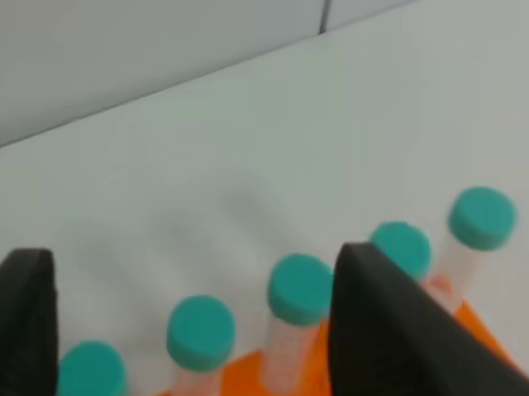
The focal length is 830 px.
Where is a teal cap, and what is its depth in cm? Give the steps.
Pixel: (201, 332)
Edges: (200, 295), (200, 372)
Span in pixels = 372 - 295 = 77 px
True span ≈ 2.2 cm
Distance = focal length * true span / span in pixels = 830 * 2.2 / 77 = 23.7 cm
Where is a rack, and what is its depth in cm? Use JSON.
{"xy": [242, 393], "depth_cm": 30.0}
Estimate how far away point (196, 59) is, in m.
0.485
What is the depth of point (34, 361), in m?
0.106
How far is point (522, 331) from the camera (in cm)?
37.9
